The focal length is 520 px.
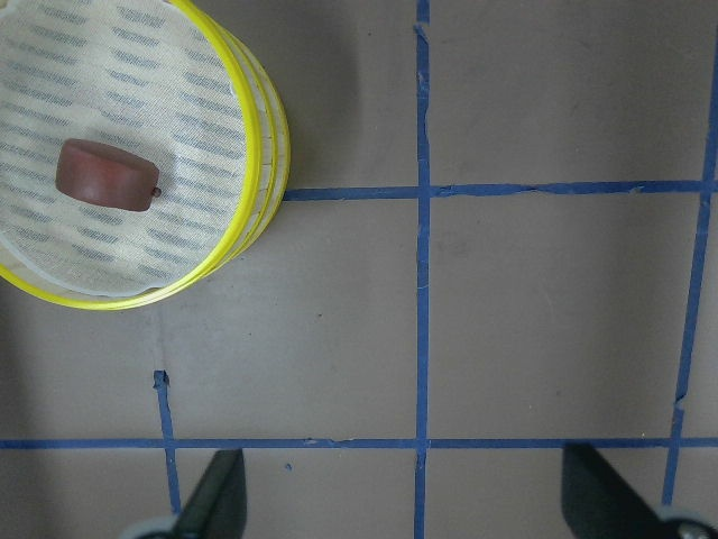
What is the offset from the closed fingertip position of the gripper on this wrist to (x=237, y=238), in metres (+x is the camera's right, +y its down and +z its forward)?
(-0.093, -0.078, 0.182)

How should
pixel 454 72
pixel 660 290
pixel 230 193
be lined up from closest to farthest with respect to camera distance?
pixel 230 193
pixel 454 72
pixel 660 290

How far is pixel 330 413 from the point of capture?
0.50m

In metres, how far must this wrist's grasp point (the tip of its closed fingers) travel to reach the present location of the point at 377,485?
0.38

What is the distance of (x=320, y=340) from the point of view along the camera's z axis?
0.48 metres

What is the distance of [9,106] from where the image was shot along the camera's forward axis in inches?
14.04

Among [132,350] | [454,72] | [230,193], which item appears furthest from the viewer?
[132,350]

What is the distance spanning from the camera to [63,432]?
1.683ft

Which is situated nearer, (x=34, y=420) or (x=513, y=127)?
(x=513, y=127)

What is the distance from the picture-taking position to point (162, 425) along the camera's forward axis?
1.662 ft

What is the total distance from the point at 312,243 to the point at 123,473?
0.30m

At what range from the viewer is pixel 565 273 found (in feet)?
1.49

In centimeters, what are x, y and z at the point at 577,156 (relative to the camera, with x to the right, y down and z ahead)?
(17.9, -9.3, 43.2)

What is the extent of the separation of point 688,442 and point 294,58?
49.7 centimetres

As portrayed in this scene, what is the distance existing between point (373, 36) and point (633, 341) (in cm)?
34.8

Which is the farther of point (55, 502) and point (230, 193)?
point (55, 502)

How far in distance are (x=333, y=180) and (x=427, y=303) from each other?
0.450 feet

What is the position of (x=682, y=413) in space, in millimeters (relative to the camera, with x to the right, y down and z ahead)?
(298, 134, 481)

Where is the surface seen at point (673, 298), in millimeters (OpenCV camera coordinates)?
(274, 25, 456)

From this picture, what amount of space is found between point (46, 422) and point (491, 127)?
502 millimetres

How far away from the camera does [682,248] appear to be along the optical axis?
445 millimetres

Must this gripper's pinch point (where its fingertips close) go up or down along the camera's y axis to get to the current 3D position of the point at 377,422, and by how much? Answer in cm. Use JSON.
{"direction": "down", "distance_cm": 8.8}

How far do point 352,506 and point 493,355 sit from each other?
20.7 cm

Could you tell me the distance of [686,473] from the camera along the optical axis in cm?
49.5

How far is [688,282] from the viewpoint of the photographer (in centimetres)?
45.2

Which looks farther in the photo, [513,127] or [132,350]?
[132,350]

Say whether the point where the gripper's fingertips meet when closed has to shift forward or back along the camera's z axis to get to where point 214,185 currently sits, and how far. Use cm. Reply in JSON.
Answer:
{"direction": "forward", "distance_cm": 20.4}
